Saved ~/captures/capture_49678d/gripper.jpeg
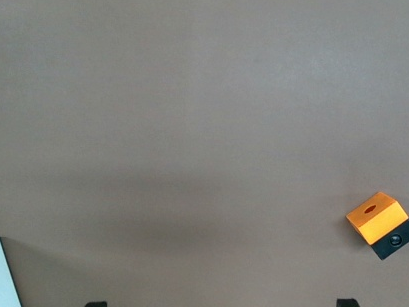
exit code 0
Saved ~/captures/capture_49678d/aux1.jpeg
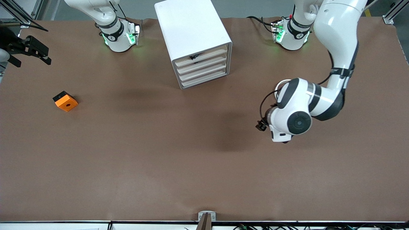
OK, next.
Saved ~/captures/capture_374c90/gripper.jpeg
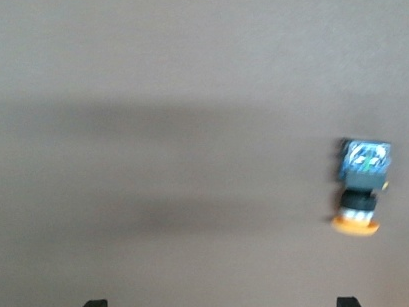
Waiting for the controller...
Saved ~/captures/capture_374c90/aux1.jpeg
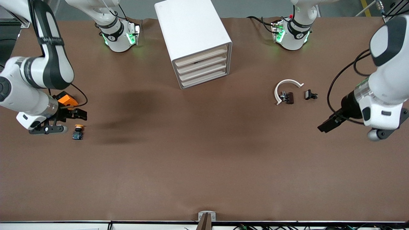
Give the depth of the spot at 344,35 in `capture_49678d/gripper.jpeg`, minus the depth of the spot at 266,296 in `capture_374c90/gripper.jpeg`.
23.5 centimetres

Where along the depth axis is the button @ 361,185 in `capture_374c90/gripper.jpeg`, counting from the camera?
approximately 30.6 centimetres

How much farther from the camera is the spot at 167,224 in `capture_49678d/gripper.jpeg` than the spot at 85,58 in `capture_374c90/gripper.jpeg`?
31.9 centimetres

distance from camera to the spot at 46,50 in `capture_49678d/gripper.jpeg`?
approximately 64.8 centimetres

